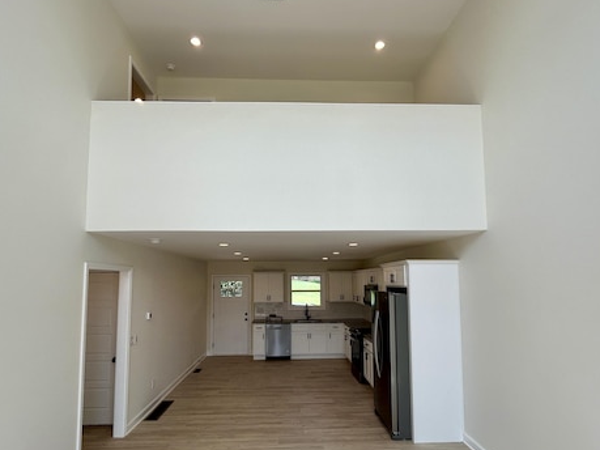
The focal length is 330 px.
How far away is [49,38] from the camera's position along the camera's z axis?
277cm

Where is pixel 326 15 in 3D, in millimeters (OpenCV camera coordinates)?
(320, -2492, 4310)

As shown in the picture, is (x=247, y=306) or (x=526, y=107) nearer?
(x=526, y=107)

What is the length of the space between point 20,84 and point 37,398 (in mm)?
2249

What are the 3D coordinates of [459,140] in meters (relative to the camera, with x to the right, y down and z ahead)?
(1.62, -0.83, 3.49)

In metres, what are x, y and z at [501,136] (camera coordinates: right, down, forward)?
(1.86, -0.79, 3.17)

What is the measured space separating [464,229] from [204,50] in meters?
4.22

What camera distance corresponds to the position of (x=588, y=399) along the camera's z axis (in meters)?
2.05

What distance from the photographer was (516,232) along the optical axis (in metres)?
2.88

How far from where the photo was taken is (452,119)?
3516mm

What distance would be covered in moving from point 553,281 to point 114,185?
3811 millimetres

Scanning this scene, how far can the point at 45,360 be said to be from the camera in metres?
2.51

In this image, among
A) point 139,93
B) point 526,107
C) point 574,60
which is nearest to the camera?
point 574,60

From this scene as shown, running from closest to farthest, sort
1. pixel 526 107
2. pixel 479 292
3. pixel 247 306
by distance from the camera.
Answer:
pixel 526 107 < pixel 479 292 < pixel 247 306

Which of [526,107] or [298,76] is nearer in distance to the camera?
[526,107]

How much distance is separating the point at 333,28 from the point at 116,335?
4671mm

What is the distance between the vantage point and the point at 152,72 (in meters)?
5.45

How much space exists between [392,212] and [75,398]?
11.1 ft

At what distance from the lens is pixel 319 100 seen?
594 centimetres

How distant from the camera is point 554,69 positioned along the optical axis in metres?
2.55

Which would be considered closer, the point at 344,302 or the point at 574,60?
the point at 574,60

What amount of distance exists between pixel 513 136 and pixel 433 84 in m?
2.28

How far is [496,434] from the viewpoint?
9.84 feet
